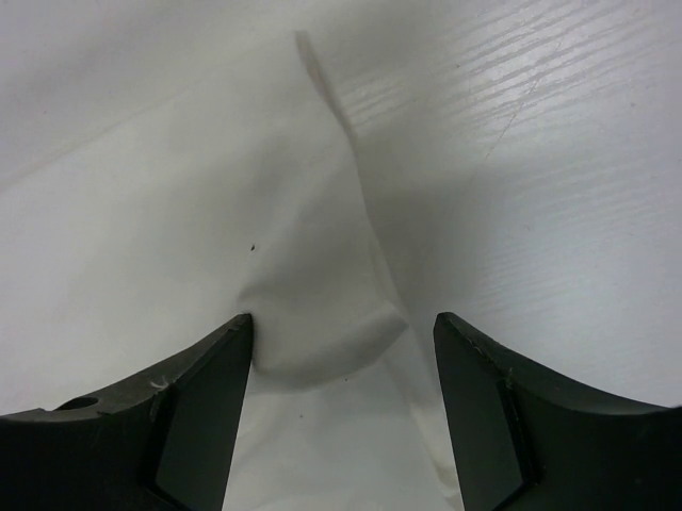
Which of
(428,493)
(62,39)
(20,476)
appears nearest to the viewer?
(20,476)

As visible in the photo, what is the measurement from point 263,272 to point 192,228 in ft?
0.121

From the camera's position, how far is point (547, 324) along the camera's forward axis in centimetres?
16.7

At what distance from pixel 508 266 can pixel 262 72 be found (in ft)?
0.387

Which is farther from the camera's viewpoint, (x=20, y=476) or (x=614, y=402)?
(x=614, y=402)

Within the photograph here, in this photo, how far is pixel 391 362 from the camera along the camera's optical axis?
0.185 metres

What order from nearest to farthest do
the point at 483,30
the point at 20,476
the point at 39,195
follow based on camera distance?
the point at 20,476, the point at 483,30, the point at 39,195

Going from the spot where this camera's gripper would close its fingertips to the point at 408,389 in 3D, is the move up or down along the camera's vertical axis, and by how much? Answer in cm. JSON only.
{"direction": "down", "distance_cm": 3.6}

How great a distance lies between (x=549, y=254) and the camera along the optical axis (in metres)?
0.157

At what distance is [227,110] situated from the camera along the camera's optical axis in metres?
0.160

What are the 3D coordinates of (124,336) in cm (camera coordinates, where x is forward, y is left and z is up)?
(20.5, 10.9, -3.9)

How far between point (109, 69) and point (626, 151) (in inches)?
7.64

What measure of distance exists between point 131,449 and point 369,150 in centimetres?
12.3

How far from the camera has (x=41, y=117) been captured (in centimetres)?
17.3

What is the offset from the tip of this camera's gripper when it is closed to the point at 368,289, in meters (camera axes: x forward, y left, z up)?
(0.022, -0.011, 0.011)

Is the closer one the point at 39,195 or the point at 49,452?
the point at 49,452

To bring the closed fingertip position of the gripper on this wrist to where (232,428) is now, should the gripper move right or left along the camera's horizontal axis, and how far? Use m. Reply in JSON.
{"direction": "left", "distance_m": 0.031}

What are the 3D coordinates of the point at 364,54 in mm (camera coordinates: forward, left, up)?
(147, -7, 72)

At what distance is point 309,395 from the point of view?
0.198 metres

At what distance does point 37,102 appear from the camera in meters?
0.171

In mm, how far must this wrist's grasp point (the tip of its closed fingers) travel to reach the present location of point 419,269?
41

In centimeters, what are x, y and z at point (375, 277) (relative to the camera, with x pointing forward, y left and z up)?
(17.0, -1.2, -0.8)

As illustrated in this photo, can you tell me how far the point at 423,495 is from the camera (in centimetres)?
20.9

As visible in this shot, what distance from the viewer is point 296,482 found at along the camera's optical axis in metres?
0.220

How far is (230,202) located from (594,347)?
15.9cm

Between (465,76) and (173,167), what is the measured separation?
119mm

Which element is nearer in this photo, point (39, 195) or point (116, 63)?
point (116, 63)
